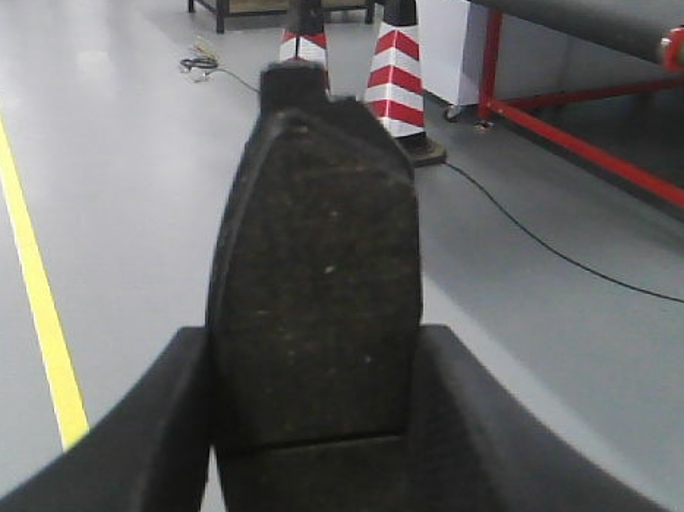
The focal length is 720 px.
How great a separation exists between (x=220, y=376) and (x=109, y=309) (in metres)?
1.810

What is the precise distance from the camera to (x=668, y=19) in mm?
1589

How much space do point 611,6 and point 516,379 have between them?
914 millimetres

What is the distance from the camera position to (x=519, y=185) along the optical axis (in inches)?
104.68

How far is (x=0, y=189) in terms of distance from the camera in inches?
93.01

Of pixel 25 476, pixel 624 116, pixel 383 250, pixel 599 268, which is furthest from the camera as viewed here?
pixel 624 116

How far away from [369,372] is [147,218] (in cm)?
222.7

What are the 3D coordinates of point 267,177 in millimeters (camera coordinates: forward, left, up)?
(108, 11, 12)

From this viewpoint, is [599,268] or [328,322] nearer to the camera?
[328,322]

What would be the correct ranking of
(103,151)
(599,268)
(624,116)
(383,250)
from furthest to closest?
(624,116)
(103,151)
(599,268)
(383,250)

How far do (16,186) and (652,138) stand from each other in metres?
2.514

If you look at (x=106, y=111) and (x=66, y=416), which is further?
(x=106, y=111)

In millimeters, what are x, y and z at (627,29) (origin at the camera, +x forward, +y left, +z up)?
(1638, -648, 515)

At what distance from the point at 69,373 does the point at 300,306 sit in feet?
5.358

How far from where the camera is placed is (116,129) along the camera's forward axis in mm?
2882

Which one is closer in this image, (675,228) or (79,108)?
(675,228)

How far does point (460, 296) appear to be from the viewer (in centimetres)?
202.0

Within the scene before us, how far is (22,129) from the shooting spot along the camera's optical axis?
9.263ft

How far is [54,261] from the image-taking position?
201.4 cm

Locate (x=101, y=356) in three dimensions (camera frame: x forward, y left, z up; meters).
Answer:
(1.675, 0.552, -0.230)

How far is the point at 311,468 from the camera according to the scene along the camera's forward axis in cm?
12.1

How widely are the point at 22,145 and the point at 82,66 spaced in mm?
1064

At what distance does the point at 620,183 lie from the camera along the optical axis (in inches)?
106.17
